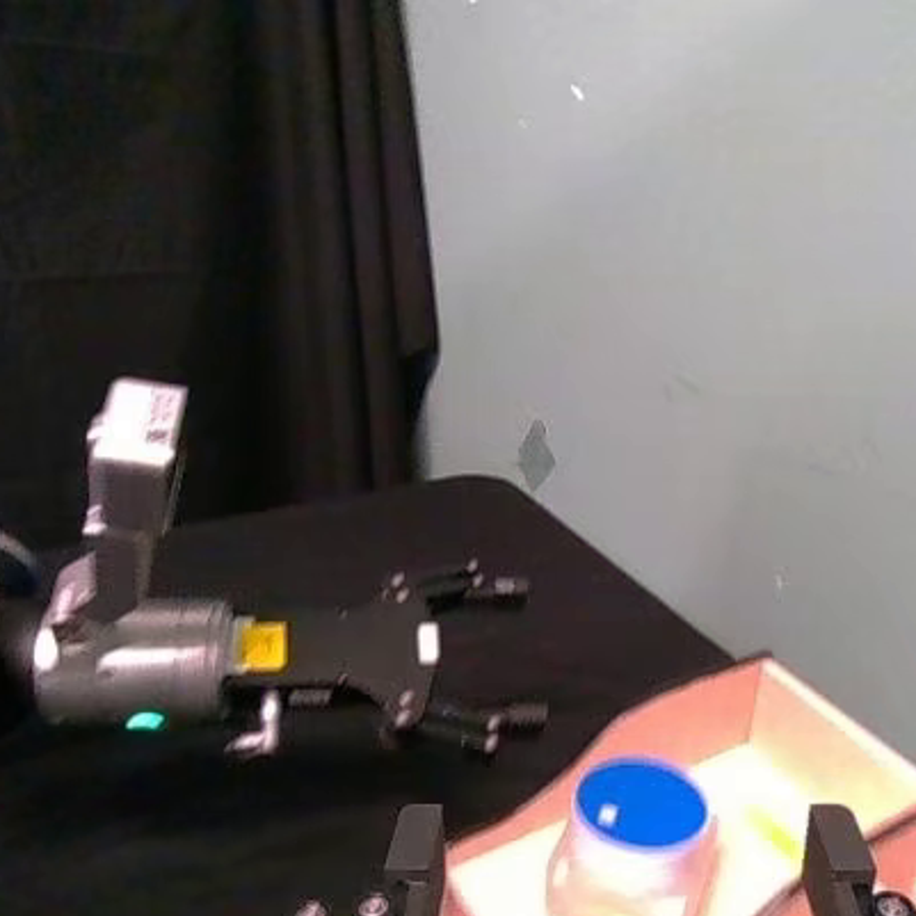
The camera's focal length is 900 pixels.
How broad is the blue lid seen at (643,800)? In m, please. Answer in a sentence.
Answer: A gripper closing on the blue lid seen at (643,800) needs an opening of about 0.050 m.
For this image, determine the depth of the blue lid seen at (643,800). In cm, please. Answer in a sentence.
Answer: The estimated depth of the blue lid seen at (643,800) from the camera is 35.0 cm.
